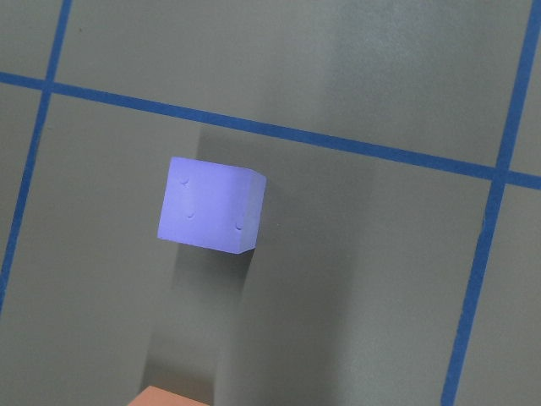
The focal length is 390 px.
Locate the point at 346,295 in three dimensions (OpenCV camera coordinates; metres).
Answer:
(0.063, 0.079, 0.328)

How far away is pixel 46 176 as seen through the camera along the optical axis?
0.38 m

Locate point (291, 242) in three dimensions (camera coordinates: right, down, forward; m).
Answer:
(0.018, 0.035, 0.338)

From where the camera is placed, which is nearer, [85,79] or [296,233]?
[296,233]

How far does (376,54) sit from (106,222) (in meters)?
0.29

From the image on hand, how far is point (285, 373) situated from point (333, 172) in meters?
0.18

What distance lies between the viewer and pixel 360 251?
0.33m

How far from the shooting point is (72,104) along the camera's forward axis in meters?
0.38

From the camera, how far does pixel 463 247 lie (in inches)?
12.34

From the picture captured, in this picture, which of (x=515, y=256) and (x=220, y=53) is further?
(x=220, y=53)

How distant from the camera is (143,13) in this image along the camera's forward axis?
1.227 feet

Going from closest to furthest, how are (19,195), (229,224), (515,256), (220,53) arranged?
(229,224) < (515,256) < (220,53) < (19,195)

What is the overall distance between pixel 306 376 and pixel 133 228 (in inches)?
8.02

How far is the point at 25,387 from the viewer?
1.233ft

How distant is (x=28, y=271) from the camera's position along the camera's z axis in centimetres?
38.1

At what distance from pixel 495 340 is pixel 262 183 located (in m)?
0.22

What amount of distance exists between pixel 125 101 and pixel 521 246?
36.6 cm

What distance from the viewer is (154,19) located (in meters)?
0.37

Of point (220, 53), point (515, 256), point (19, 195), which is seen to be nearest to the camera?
point (515, 256)

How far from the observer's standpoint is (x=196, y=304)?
0.35m

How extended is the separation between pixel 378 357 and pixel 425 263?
87 millimetres

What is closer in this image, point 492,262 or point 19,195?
point 492,262

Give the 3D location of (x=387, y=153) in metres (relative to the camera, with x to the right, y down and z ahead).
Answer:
(0.098, -0.040, 0.327)
